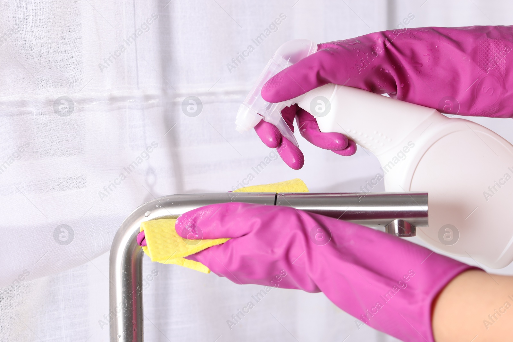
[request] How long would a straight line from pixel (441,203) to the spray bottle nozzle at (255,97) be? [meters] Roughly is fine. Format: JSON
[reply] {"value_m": 0.19}
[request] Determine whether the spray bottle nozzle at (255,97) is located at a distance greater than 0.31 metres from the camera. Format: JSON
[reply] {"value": true}
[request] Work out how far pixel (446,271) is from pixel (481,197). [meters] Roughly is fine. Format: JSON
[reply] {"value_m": 0.15}
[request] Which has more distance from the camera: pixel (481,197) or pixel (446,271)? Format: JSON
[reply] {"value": "pixel (481,197)"}
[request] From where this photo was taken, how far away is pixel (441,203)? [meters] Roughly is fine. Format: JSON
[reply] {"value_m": 0.44}
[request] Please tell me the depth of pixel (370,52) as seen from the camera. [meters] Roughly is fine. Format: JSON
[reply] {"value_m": 0.48}
